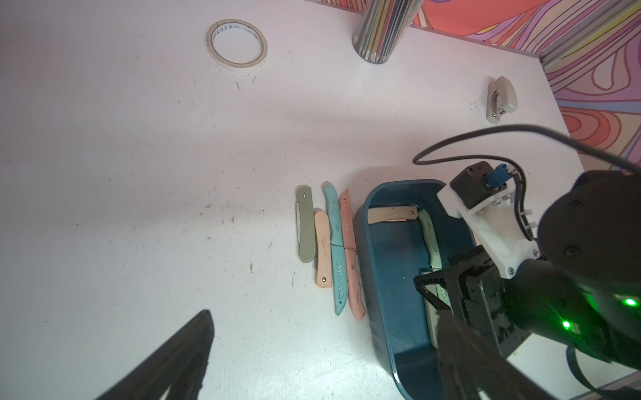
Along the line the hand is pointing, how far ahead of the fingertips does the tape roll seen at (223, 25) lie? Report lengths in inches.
14.8 in.

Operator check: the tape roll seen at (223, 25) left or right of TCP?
I'm going with left.

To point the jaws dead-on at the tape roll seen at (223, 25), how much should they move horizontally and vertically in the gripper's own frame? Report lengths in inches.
Go 6.1 in left and 6.1 in up.

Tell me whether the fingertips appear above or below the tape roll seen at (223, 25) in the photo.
In the photo, the fingertips are below the tape roll seen at (223, 25).

